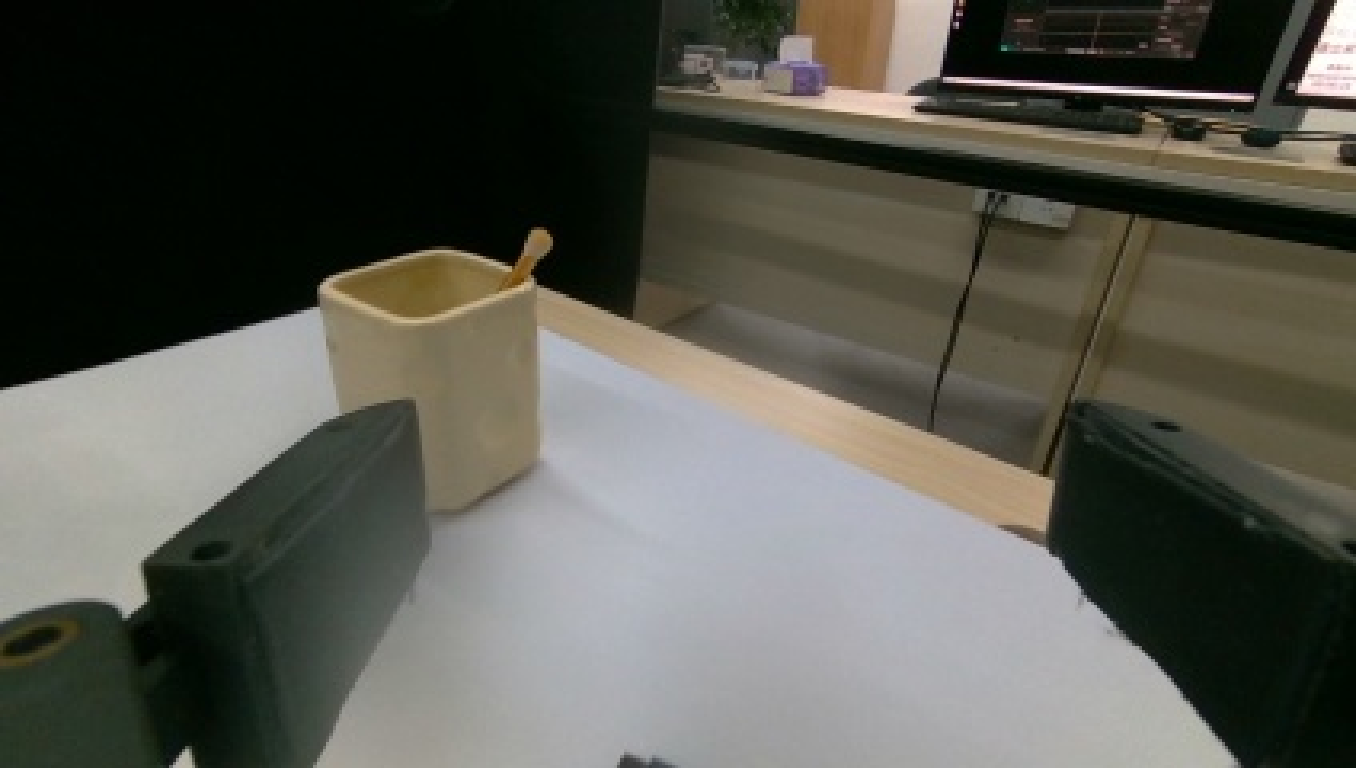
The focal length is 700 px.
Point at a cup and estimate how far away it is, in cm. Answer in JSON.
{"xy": [430, 334], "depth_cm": 30.0}
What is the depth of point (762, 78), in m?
1.917
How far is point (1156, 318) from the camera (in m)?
1.235
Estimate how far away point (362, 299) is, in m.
0.349
